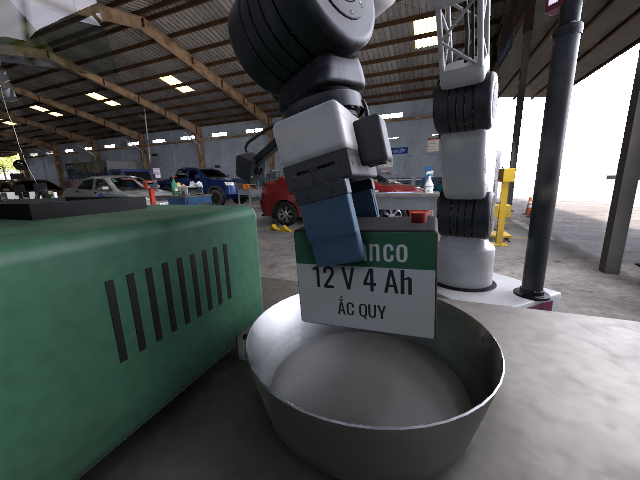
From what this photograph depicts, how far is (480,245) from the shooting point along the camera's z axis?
0.865 meters

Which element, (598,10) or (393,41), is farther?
(393,41)

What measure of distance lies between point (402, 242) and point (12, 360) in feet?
0.766

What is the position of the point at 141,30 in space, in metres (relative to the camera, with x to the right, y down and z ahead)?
(-6.755, -7.928, 10.620)

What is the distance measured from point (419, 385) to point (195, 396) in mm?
213

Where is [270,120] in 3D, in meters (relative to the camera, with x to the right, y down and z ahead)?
(-3.211, -7.753, 18.206)

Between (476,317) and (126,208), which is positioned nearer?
(126,208)

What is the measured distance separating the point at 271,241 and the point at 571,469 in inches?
194.41

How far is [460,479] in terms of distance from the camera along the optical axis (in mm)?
186

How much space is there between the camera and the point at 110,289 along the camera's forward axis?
18.6 cm

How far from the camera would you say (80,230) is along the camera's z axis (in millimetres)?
178

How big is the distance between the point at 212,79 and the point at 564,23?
15.518 m

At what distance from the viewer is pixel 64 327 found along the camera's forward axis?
16.4 cm

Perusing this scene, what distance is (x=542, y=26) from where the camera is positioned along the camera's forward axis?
726.7 centimetres

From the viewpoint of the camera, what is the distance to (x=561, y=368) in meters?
0.290

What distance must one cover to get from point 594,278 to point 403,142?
14.172 m

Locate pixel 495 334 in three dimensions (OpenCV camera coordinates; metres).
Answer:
(0.222, 0.120, 0.355)

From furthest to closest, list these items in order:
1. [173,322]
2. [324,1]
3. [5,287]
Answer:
[173,322] → [324,1] → [5,287]

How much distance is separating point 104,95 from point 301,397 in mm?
22486

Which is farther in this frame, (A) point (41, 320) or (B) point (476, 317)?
(B) point (476, 317)

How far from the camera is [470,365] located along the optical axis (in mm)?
264

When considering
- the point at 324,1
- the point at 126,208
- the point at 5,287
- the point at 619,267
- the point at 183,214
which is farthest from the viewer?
the point at 619,267

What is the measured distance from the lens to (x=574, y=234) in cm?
490.2
